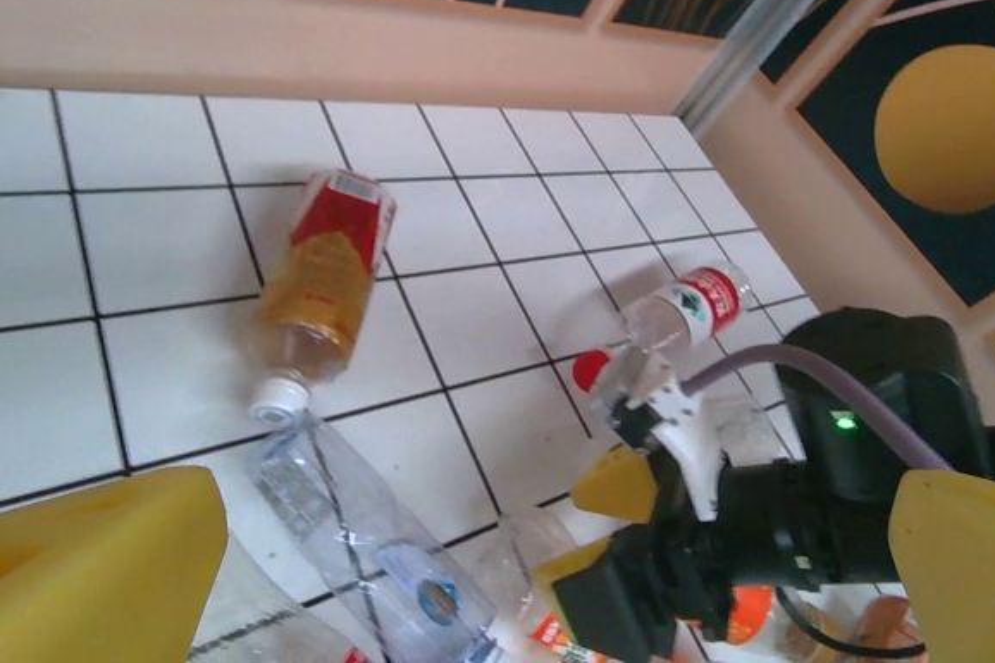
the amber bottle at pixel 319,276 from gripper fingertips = 359 mm
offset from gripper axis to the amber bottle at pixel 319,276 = left by 145 mm, down by 128 mm
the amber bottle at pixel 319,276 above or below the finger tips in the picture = above
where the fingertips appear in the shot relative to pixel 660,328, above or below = below
